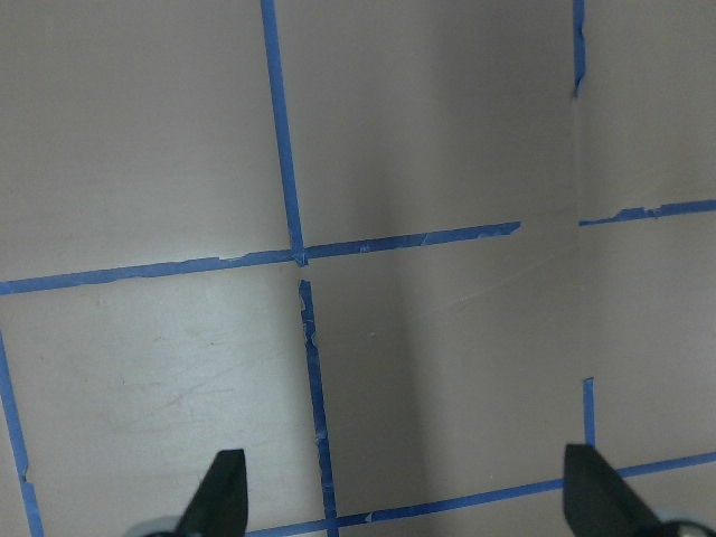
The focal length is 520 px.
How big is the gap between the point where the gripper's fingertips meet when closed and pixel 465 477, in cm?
34.0

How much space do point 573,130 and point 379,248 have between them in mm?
189

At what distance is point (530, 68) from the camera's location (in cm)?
41.9

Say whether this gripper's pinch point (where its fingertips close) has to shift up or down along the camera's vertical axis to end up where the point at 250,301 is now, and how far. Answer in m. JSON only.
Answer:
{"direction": "up", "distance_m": 0.031}

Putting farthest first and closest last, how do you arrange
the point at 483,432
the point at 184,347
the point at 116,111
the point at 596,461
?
the point at 483,432, the point at 184,347, the point at 116,111, the point at 596,461

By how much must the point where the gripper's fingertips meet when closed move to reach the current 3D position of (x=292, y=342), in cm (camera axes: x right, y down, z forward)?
(-7.0, 0.4, 26.8)

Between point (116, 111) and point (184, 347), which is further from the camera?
point (184, 347)

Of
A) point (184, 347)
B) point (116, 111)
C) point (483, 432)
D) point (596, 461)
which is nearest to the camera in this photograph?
point (596, 461)

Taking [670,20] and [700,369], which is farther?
[700,369]

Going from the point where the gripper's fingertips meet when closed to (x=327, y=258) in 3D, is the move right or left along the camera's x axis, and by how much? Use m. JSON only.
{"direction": "left", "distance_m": 0.041}

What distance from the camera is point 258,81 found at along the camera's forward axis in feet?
1.298

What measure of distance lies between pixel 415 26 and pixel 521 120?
0.373 feet

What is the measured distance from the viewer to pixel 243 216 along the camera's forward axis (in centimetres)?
40.9

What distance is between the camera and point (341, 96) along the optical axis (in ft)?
1.327

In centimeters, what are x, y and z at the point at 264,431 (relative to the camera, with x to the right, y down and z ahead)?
(-8.3, 13.8, 43.6)

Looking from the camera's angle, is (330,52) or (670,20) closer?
(330,52)

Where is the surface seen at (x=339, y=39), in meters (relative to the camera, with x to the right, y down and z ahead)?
(-0.018, -0.175, 0.398)

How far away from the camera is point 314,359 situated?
0.432 metres

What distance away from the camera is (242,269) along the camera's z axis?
41.5 centimetres

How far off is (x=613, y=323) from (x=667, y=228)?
95 millimetres

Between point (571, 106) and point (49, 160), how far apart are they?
0.412 m

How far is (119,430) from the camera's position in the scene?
0.422 m

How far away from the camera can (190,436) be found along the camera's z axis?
429 millimetres

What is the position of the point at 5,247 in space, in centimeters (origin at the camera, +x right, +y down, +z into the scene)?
(-27.2, -1.5, 39.1)

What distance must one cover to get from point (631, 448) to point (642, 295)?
0.144 meters

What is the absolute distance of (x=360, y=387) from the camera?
1.446 feet

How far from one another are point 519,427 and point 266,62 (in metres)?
0.375
